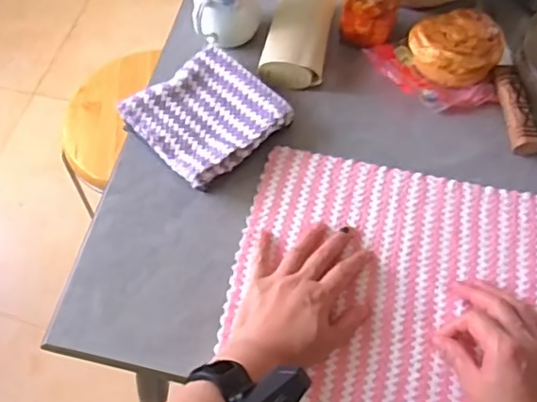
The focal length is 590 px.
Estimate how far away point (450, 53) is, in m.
0.640
